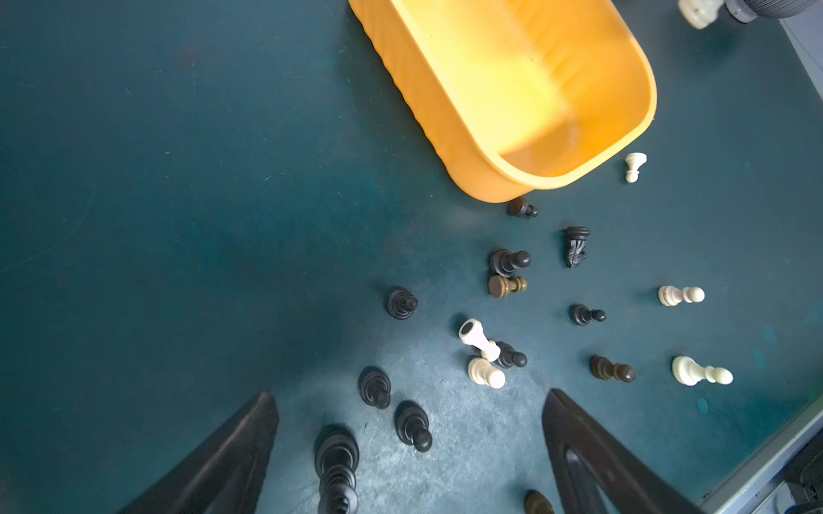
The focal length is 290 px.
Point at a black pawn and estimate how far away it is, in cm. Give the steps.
Pixel: (412, 425)
Edge pixels: (396, 430), (428, 423)
Apparent size = sqrt((428 - 396)^2 + (430 - 423)^2) = 33 px
Actual size: about 2.0 cm
Depth = focal length * actual size / apparent size = 290 * 2.0 / 33 = 17.6 cm
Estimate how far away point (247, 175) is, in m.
0.190
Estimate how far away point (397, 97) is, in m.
0.228
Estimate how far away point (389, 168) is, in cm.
21.5
